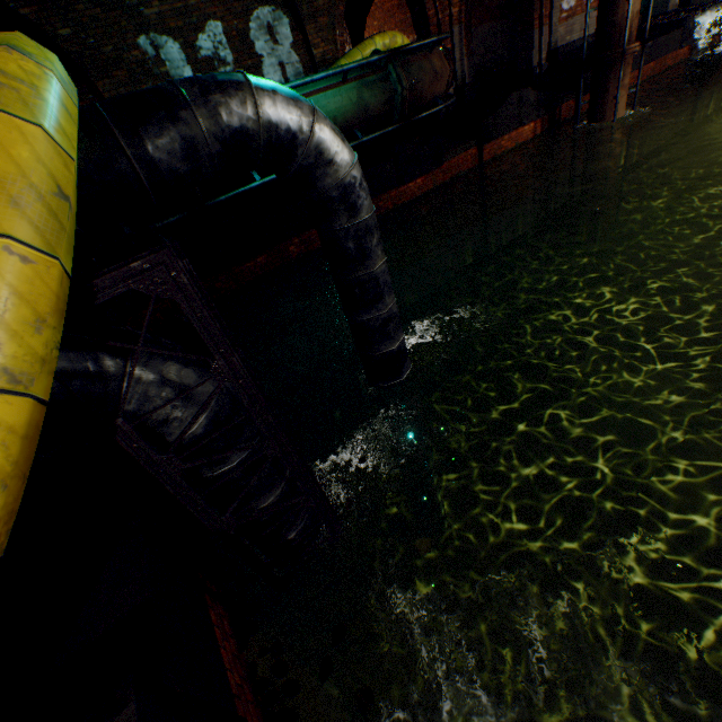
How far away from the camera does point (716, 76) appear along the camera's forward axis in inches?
685

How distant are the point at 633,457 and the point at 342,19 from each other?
41.3ft

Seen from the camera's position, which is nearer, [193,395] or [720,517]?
[193,395]

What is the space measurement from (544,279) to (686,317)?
3.96m

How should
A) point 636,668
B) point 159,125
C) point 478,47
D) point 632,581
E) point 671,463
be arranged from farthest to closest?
point 478,47 → point 671,463 → point 632,581 → point 636,668 → point 159,125

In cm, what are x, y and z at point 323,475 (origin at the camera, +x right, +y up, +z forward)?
(-88, -267, 841)

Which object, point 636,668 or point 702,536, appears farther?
point 702,536

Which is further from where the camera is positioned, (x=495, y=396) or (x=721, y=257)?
(x=721, y=257)

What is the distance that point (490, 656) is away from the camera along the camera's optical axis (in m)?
5.23

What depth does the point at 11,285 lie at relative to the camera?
115cm

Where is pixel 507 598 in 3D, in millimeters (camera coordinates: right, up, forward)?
(2355, -3829, 5820)

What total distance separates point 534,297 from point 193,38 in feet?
36.9

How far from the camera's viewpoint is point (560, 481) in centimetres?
720

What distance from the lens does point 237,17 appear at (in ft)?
27.2

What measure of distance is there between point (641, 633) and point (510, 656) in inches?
69.8

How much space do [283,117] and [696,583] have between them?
7652 mm

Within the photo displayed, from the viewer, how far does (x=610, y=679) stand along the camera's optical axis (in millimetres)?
4730

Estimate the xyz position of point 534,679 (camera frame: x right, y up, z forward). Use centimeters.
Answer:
(237, -436, 494)

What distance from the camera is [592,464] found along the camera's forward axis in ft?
23.8

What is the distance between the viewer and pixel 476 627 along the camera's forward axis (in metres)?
5.53

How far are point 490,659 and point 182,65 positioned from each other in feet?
41.6

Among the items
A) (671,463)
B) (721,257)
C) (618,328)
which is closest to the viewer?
(671,463)

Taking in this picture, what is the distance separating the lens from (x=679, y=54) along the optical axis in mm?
14922
